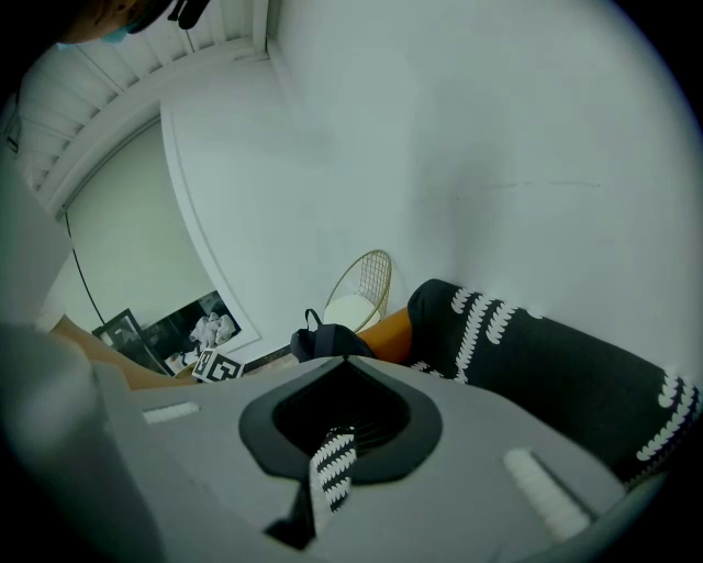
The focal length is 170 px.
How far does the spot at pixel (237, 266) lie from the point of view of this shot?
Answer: 45 in.
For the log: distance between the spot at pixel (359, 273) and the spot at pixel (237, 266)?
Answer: 37 in.
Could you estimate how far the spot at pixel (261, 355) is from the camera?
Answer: 55 in.
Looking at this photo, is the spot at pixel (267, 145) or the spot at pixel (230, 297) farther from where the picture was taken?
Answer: The spot at pixel (230, 297).
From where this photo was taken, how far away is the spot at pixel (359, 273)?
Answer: 45 in.
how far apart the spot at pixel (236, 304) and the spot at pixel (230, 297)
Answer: 3 in.
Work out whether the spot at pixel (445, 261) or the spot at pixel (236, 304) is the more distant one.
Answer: The spot at pixel (236, 304).
